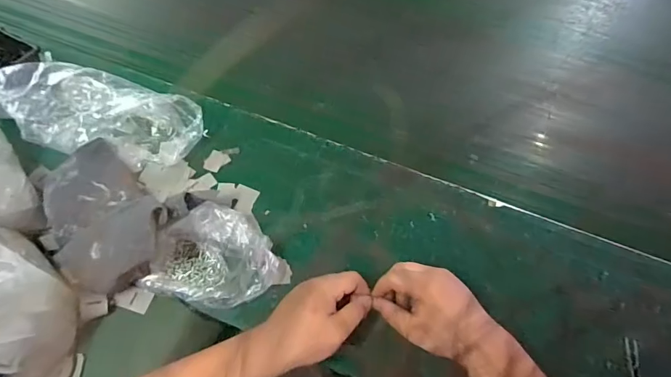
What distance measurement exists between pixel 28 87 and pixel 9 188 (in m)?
0.14

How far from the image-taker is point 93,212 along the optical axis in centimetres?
51.3

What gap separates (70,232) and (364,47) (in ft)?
3.73

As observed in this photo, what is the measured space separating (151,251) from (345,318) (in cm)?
22.1

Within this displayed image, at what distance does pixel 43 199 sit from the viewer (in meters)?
0.52

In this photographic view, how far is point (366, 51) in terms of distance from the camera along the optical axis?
141.5 centimetres

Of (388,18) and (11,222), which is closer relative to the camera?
(11,222)

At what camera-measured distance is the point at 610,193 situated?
1.26 meters

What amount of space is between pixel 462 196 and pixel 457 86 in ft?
2.86

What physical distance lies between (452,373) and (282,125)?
0.41 metres

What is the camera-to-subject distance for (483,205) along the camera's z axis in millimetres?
592

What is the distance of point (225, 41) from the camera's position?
1.40m

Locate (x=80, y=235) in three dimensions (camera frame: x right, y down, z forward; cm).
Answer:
(-29.2, 5.3, 48.8)

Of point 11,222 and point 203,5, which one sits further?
point 203,5

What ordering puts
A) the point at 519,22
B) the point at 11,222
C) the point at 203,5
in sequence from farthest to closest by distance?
1. the point at 203,5
2. the point at 519,22
3. the point at 11,222

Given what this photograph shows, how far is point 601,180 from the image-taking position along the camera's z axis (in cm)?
128.5

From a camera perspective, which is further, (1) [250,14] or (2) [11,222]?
(1) [250,14]

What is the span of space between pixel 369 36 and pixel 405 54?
135mm

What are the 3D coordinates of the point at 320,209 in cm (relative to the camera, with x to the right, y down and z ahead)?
(-2.0, 2.8, 57.7)

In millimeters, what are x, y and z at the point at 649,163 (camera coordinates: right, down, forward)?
(812, -66, 1067)

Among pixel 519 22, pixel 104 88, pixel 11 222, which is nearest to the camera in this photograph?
pixel 11 222

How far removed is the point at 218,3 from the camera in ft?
4.45

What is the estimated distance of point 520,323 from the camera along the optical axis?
0.54 m
